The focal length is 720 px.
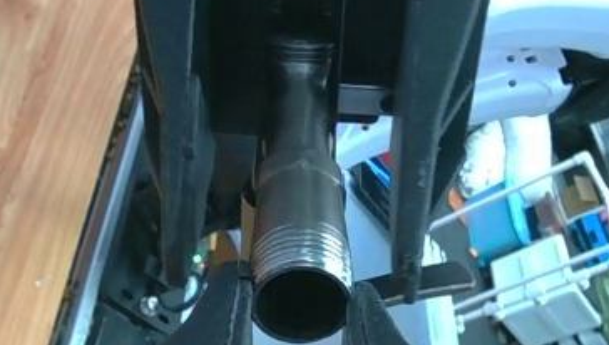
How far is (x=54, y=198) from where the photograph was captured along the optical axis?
490mm

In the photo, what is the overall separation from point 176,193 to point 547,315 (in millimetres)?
3944

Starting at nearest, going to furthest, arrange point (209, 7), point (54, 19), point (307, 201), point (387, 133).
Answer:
point (307, 201), point (209, 7), point (387, 133), point (54, 19)

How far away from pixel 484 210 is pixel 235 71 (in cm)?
413.9

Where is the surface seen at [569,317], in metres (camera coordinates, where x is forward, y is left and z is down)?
(3.802, -1.405, 0.769)

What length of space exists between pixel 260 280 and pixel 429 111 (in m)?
0.061

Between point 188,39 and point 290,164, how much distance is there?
0.125 feet

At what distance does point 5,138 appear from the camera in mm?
479

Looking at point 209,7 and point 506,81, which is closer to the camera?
point 209,7

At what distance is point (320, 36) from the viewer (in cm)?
20.8

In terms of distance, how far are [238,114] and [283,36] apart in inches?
1.06

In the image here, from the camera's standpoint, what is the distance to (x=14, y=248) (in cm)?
44.4

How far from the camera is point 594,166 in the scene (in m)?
4.128

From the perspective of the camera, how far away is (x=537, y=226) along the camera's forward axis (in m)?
4.215

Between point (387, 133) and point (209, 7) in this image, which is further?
point (387, 133)

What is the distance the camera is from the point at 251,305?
0.123 meters

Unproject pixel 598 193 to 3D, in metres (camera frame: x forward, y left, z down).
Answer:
(4.214, -1.716, 0.123)

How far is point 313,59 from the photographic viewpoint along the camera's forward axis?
20.5cm

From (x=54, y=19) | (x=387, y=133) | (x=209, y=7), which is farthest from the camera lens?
(x=54, y=19)

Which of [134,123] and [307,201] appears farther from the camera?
[134,123]

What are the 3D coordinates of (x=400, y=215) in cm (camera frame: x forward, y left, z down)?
(16.7, -2.2, 1.0)

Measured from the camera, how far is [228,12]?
0.663ft

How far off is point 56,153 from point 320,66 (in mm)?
356
